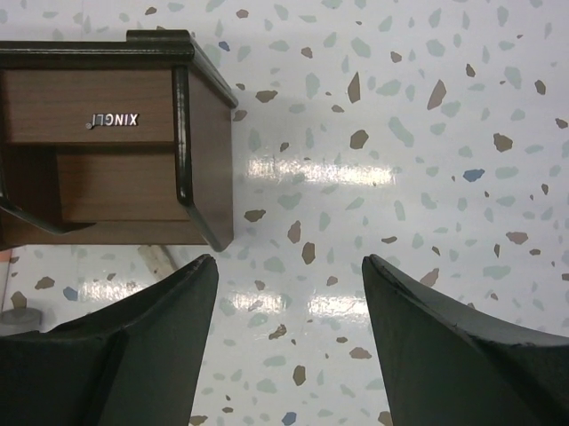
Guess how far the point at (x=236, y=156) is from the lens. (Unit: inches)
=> Somewhere near 12.5 in.
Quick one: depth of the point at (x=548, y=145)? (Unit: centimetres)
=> Estimated at 31.7 cm.
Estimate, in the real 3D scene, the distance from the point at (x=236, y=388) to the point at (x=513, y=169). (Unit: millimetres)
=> Close to 332 mm.
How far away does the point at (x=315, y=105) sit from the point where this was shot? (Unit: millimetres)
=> About 313 mm from the camera.
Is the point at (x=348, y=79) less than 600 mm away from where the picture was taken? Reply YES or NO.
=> YES.
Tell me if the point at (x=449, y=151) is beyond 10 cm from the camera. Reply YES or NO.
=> YES.
